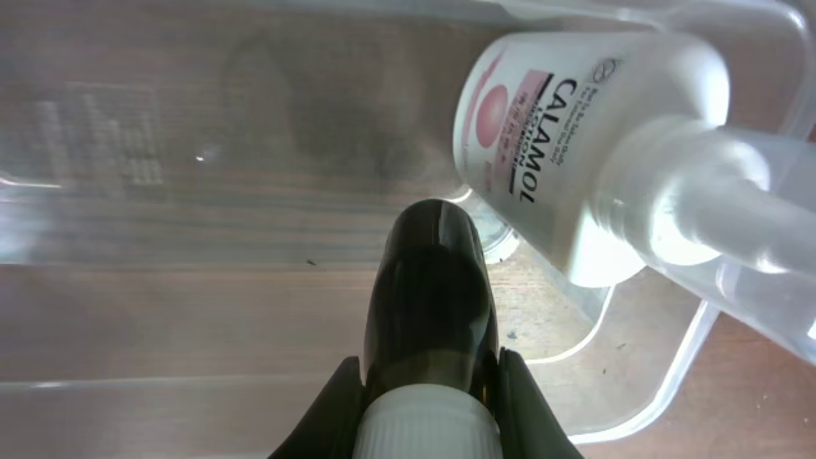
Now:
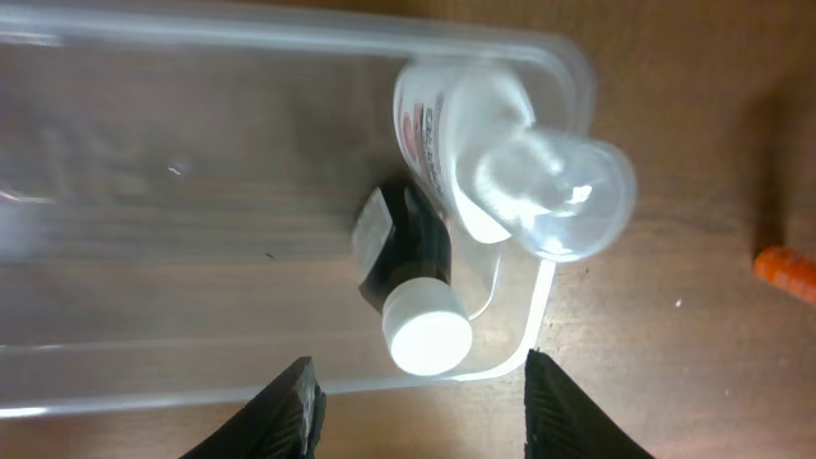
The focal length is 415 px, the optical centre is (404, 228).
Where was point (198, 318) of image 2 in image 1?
[223, 331]
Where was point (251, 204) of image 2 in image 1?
[290, 201]
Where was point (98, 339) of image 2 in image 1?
[109, 353]
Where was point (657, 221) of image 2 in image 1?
hidden
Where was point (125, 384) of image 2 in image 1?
[140, 402]
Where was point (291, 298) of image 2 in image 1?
[332, 311]
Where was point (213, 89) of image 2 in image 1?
[249, 58]
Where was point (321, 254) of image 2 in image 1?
[370, 261]
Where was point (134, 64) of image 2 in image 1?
[152, 23]
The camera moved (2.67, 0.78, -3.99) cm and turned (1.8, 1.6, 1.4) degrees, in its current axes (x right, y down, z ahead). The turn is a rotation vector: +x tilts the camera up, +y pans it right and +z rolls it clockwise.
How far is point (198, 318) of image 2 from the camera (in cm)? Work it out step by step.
Same point in image 1: (223, 331)
Lens distortion: small
Corrected for the turn = (223, 331) rotated by (-1.8, -1.6, -1.4) degrees = (210, 351)
Disparity in y = 351 − 318 = 33 px
Pixels from centre = 351 − 228 = 123 px
Depth = (focal length × move down − pixels from centre × move ahead) / disparity = (415 × 0.78 − 123 × (-3.99)) / 33 = (323.7 − (-490.77)) / 33 = 814.47 / 33 = 24.7 cm
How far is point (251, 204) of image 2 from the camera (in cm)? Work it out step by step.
Same point in image 1: (290, 201)
Lens distortion: small
Corrected for the turn = (290, 201) rotated by (-1.8, -1.6, -1.4) degrees = (277, 217)
Disparity in x = 277 − 251 = 26 px
Pixels from centre = 277 − 404 = -127 px
Depth = (focal length × move right − pixels from centre × move ahead) / disparity = (415 × 2.67 − (-127) × (-3.99)) / 26 = (1108.05 − 506.73) / 26 = 601.32 / 26 = 23.1 cm
